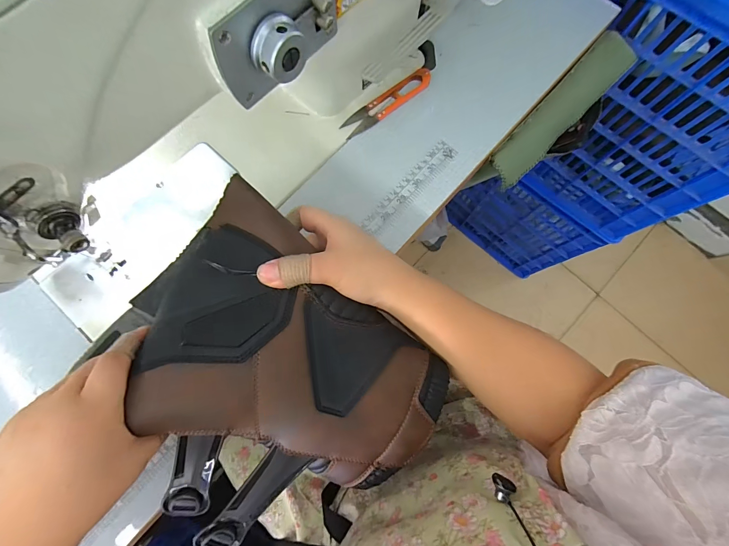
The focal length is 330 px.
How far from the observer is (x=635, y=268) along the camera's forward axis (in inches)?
45.93

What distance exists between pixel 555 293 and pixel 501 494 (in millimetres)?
995

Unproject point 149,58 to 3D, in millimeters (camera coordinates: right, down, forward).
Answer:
(-123, -123, 188)

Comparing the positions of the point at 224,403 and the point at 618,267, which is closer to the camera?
the point at 224,403

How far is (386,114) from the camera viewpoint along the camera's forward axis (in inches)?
14.49

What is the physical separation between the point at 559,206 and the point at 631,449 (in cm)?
65.0

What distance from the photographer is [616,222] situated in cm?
66.2

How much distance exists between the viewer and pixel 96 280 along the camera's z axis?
1.083 ft

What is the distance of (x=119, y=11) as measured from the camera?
162mm

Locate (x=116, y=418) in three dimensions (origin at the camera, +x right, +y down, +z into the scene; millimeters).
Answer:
(-162, 95, 214)

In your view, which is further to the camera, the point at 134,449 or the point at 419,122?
the point at 419,122

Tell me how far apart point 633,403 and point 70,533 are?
35.4 cm

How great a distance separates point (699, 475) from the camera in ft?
0.54

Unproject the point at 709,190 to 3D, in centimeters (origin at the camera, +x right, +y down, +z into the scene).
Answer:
(52.1, -12.5, 49.4)

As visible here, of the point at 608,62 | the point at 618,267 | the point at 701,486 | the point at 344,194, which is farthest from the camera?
the point at 618,267

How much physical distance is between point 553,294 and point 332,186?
3.210 feet

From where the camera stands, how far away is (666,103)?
450 millimetres

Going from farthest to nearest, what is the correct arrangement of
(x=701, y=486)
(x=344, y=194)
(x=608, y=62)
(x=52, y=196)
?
1. (x=608, y=62)
2. (x=344, y=194)
3. (x=52, y=196)
4. (x=701, y=486)

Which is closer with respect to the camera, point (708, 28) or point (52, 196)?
point (52, 196)

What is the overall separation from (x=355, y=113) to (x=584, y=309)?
1013 millimetres

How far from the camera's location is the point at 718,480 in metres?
0.16

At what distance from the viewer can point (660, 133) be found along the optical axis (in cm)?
47.8

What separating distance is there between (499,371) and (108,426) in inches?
10.90
